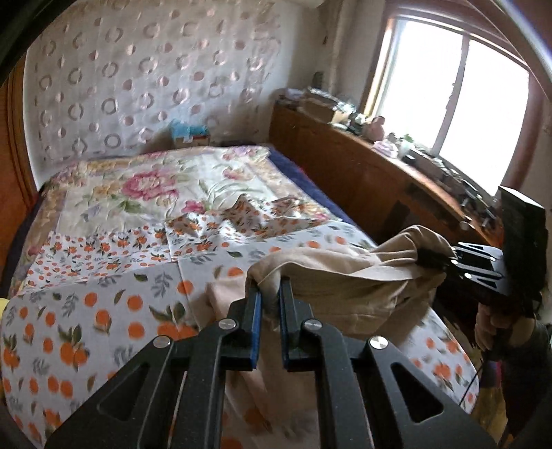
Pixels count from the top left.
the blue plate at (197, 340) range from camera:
can't see any blue plate
